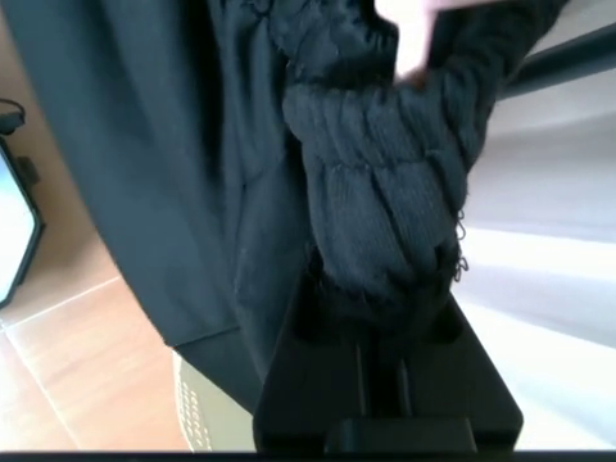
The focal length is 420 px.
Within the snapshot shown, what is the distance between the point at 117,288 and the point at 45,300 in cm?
16.0

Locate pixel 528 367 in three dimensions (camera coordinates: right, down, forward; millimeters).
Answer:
(377, 235, 692)

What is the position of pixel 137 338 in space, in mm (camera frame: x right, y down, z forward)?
(-461, 290, 1139)

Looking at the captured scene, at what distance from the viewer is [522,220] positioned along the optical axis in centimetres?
61.0

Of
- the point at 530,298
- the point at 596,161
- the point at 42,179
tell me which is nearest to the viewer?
the point at 596,161

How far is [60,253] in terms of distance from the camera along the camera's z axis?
0.998 meters

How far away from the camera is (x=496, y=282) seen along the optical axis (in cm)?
69.9

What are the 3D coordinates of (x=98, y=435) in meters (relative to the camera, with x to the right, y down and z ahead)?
(-0.566, 0.552, 1.132)

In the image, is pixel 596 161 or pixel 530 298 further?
pixel 530 298

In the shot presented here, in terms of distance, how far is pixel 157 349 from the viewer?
1.155 metres

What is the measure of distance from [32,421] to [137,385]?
0.823 feet

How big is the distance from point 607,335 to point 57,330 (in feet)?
3.823

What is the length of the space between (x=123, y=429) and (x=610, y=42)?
1327 millimetres

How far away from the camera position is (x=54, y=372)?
3.526ft

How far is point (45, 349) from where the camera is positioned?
3.478ft

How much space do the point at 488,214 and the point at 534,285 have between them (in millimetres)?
134

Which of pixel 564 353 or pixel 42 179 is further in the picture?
pixel 42 179

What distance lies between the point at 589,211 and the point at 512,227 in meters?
0.145

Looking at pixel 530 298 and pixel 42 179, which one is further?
pixel 42 179

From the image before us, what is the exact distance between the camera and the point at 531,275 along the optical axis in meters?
0.617

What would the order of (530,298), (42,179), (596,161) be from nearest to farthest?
(596,161) → (530,298) → (42,179)

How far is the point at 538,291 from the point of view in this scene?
0.612 m

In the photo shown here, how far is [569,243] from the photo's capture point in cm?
53.5
